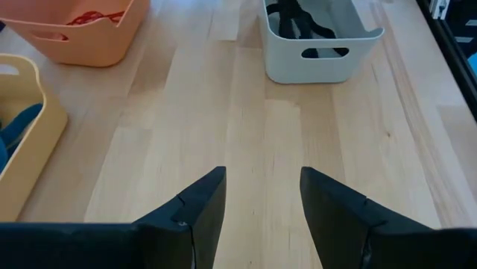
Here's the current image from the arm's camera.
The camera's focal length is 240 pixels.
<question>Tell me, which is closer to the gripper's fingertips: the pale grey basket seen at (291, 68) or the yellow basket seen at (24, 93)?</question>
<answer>pale grey basket</answer>
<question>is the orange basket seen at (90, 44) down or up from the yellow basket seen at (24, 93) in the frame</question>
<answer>up</answer>
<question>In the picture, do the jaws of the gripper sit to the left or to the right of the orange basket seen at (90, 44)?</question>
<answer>right</answer>
